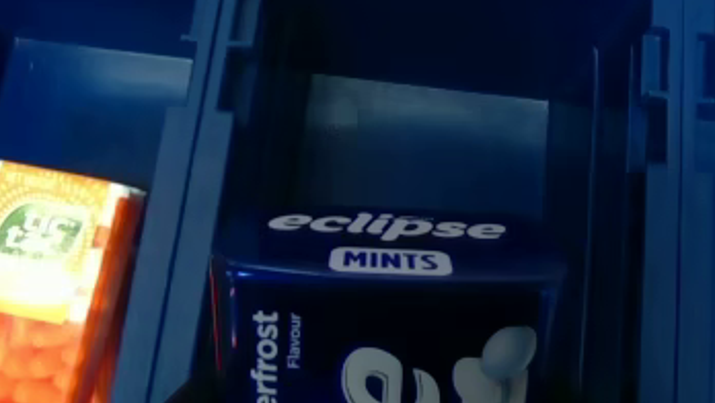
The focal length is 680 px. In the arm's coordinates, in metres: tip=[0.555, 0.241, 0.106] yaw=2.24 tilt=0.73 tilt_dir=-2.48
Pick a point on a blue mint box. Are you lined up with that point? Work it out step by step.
Blue mint box: pixel (387, 364)
Going straight down, the gripper lands at: (388, 361)
Error right in the image ≈ 0.000 m
Error up in the image ≈ 0.001 m
Image right, in the arm's axes = (cos(yaw), sin(yaw)) = (cos(2.24), sin(2.24)) = (-0.620, 0.784)
Image up, in the arm's axes = (-sin(yaw), cos(yaw)) = (-0.784, -0.620)
Move = error right × image right + error up × image up = 0.000 × (-0.620, 0.784) + 0.001 × (-0.784, -0.620) = (-0.001, -0.001) m
Goal = tip + move = (0.555, 0.241) + (-0.001, -0.001) = (0.554, 0.240) m
Distance to move = √((-0.001)² + (-0.001)²) = 0.001 m
Lined up (within 0.02 m)? 0.001 < 0.02, so yes
